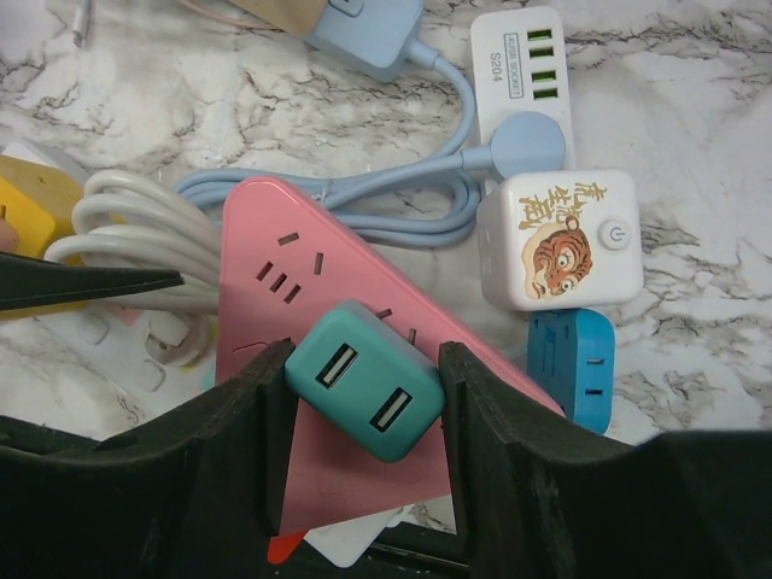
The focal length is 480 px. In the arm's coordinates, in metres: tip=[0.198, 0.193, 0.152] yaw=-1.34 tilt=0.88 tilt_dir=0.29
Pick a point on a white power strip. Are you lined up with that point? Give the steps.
White power strip: pixel (519, 45)
Going straight down, the gripper lands at: (370, 354)
Offset right in the image ≈ 0.068 m
Offset up in the image ≈ 0.149 m
Image right, in the arm's axes = (cos(yaw), sin(yaw)) = (cos(-1.34), sin(-1.34)) = (0.229, -0.973)
Image up, in the arm's axes = (-sin(yaw), cos(yaw)) = (0.973, 0.229)
Move = offset right × image right + offset up × image up = 0.068 × (0.229, -0.973) + 0.149 × (0.973, 0.229) = (0.161, -0.032) m
New position = tip + move = (0.198, 0.193) + (0.161, -0.032) = (0.359, 0.161) m
Length of the move = √(0.161² + (-0.032)²) = 0.164 m
Lined up (within 0.02 m)? 0.164 ≥ 0.02, so no
